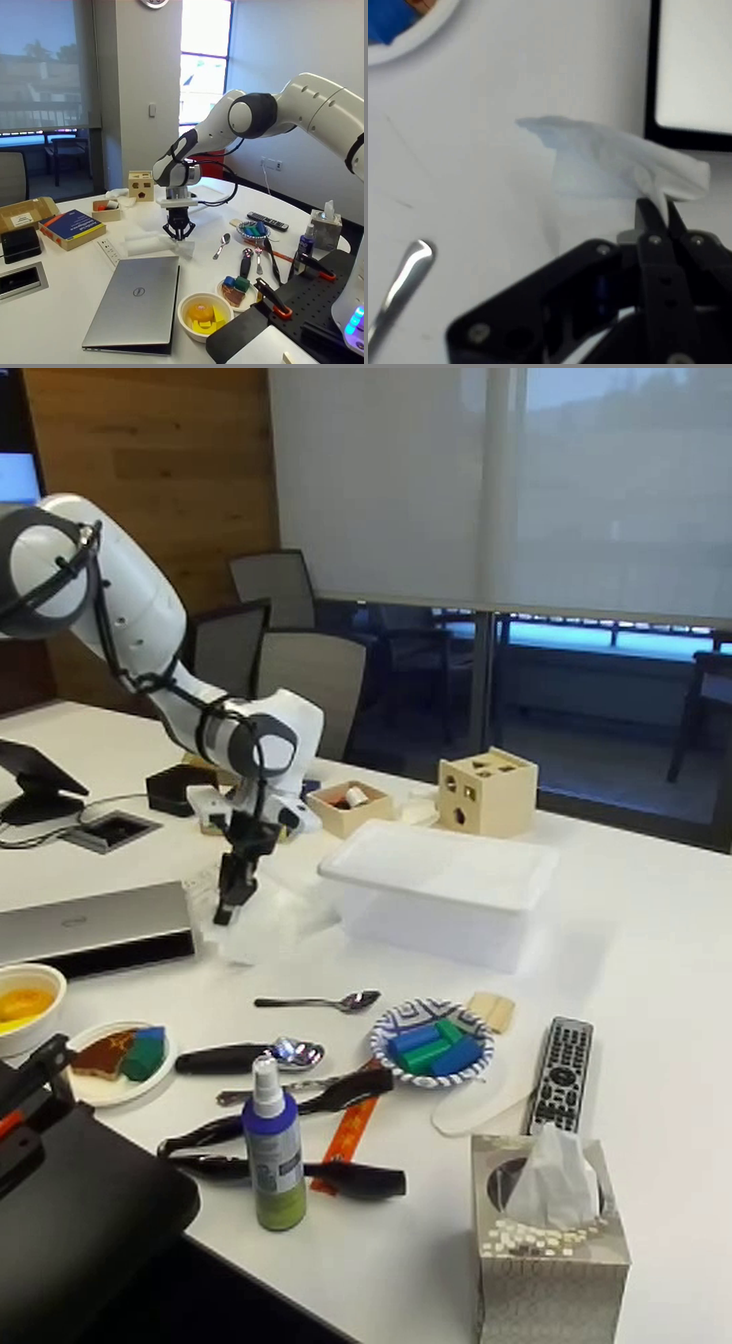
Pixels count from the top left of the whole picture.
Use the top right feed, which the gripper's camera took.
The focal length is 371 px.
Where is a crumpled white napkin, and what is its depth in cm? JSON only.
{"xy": [609, 157], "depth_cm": 17.3}
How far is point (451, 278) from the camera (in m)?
0.235
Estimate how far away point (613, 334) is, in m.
0.088
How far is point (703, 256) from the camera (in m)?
0.119
